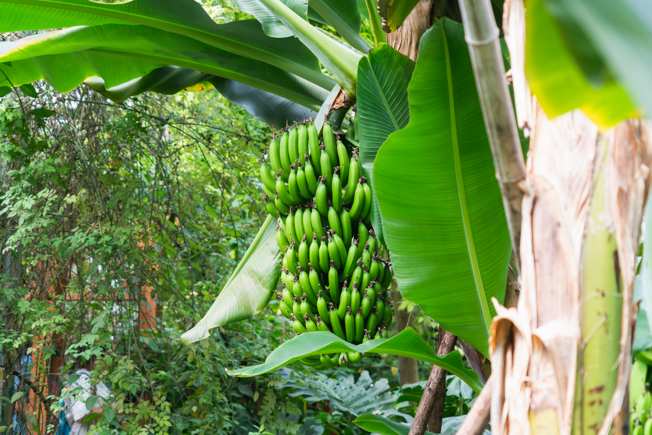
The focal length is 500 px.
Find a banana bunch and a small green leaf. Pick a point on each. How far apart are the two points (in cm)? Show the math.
Banana bunch: pixel (326, 240), depth ≈ 173.5 cm
Small green leaf: pixel (378, 345), depth ≈ 129.1 cm
Difference across the image ≈ 28.3 cm
Depth difference = 173.5 - 129.1 = 44.4 cm
Distance = √(difference across the image² + depth difference²) = √(28.3² + 44.4²) = 52.7 cm
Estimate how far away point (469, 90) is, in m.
1.24
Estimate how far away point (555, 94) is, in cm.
55.7
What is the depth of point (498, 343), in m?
0.81
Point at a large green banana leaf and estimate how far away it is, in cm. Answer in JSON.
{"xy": [444, 193], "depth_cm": 129.4}
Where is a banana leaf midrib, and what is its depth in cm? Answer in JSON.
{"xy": [462, 191], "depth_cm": 128.9}
